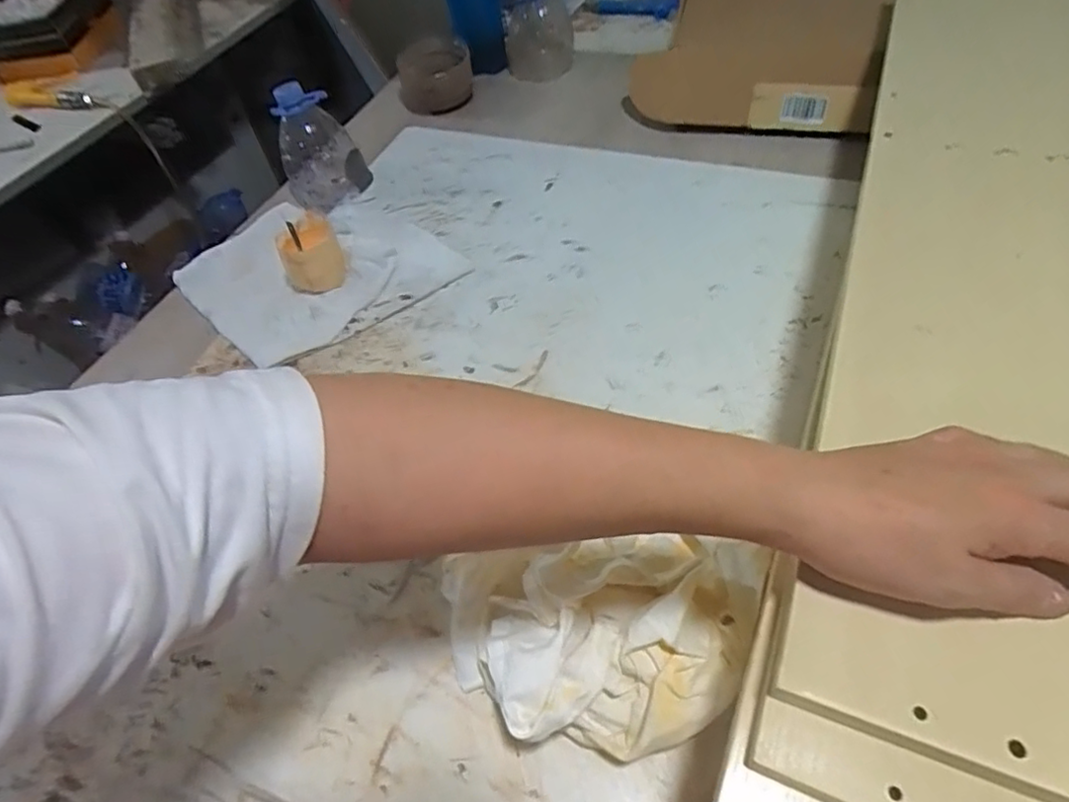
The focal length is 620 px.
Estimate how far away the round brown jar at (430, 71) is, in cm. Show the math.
Endpoints: (434, 36), (434, 114)
Real size ≈ 11.3 cm
Size in the image = 114 - 36 = 78 px
Distance from the camera = focal length * real size / size in the image = 620 * 11.3 / 78 = 89.8 cm
